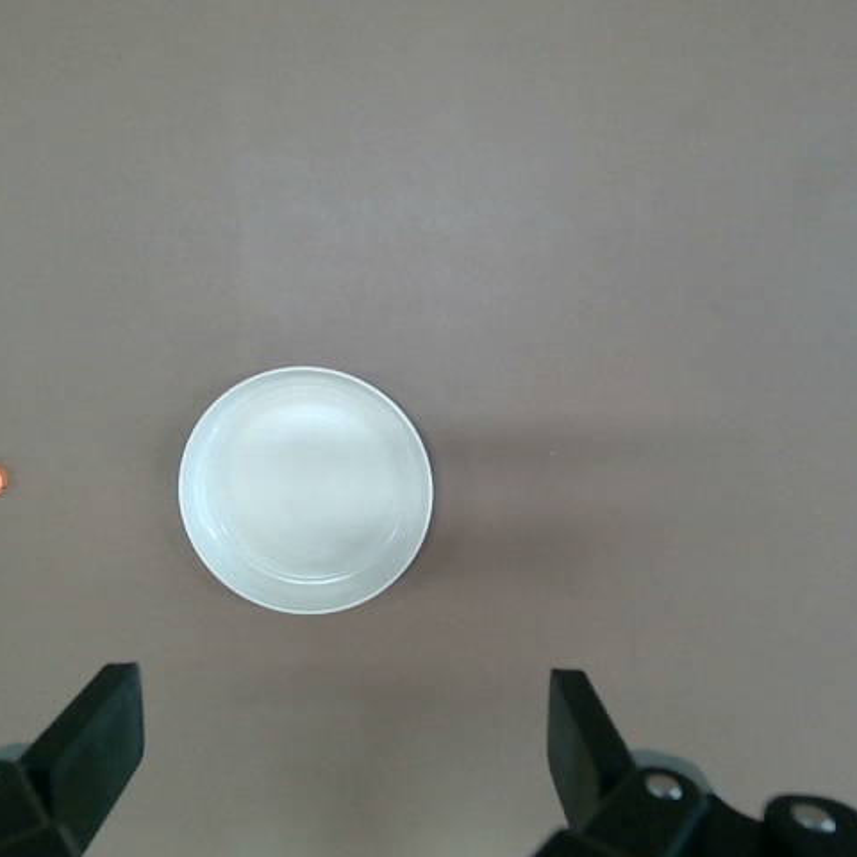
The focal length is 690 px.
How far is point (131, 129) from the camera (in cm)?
52.2
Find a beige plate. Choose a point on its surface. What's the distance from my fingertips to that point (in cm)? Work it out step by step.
Where the fingertips would meet: at (351, 682), depth ≈ 16.4 cm
Beige plate: at (306, 488), depth ≈ 55.9 cm
Forward = object depth − fingertip depth = 55.9 − 16.4 = 39.5 cm
Right of the fingertips ≈ -6.3 cm
Down from the fingertips ≈ -1.4 cm
Total distance = √(forward² + right² + down²) = √(39.5² + (-6.3)² + (-1.4)²) = 40.0 cm
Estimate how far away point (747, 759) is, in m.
0.585
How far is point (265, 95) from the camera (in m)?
0.516
